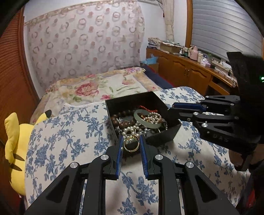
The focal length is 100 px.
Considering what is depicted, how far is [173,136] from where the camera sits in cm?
20.6

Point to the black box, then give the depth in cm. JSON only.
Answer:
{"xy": [162, 137], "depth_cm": 18.7}

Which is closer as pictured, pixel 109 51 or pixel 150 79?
pixel 150 79

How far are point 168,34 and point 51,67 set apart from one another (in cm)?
237.8

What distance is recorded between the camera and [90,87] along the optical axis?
96.9 centimetres

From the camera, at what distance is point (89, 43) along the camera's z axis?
1.407 metres

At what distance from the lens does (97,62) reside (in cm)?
171.4

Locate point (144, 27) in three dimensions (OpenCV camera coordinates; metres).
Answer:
(0.252, -1.758, 1.540)

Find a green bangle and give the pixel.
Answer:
(145,118)

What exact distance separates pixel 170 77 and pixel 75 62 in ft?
5.728

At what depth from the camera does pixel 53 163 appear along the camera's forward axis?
160mm

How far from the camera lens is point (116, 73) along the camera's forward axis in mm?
1236

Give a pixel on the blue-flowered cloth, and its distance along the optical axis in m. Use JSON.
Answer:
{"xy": [68, 131], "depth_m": 0.230}

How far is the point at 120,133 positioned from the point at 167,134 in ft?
0.314

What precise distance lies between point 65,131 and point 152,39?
2.293 m

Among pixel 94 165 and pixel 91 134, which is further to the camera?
pixel 91 134

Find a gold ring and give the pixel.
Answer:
(131, 145)

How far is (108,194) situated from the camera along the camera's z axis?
133 mm

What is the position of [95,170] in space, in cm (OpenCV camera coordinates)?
(-2.7, 4.2, 6.3)

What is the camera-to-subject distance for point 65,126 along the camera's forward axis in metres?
0.243

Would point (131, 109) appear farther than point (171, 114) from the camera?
Yes
